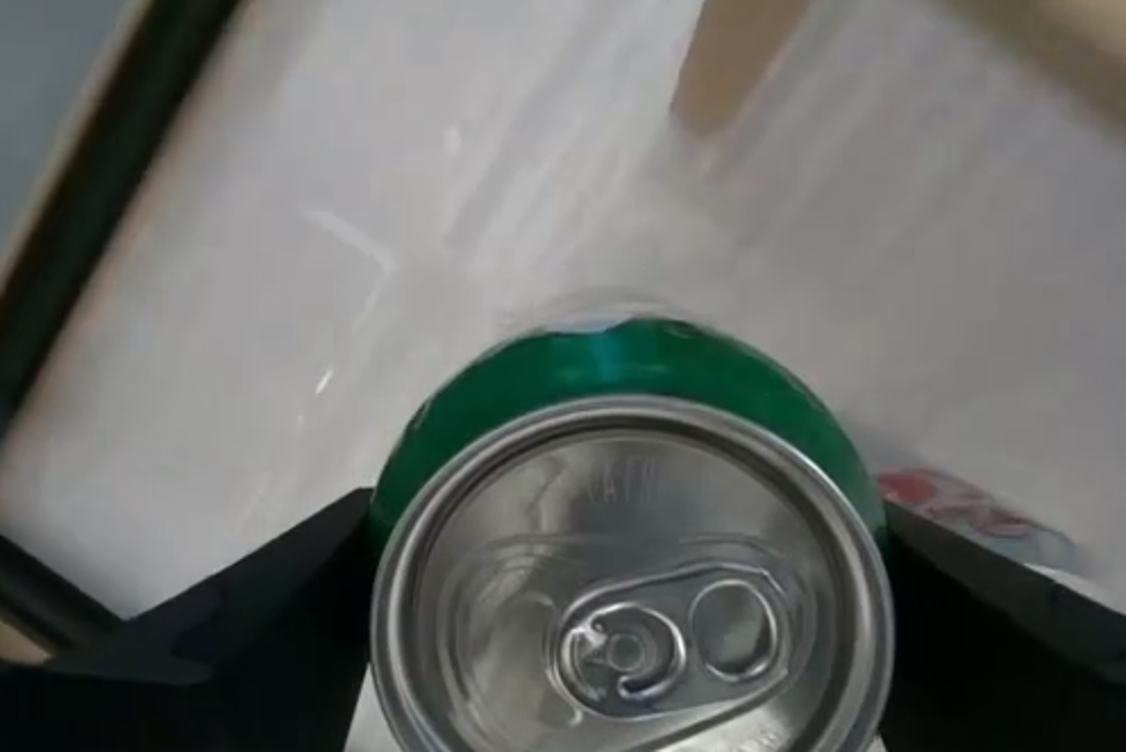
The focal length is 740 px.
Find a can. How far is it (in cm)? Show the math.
Location: (634, 648)
Edge pixels: (383, 567), (880, 559)
Apparent size = sqrt((880 - 383)**2 + (567 - 559)**2) = 497 px
True size ~ 5.1 cm
Distance from the camera = focal length * true size / apparent size = 740 * 5.1 / 497 = 7.6 cm
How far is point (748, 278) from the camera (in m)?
0.267
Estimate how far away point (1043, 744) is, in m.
0.065
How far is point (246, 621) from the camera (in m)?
0.068
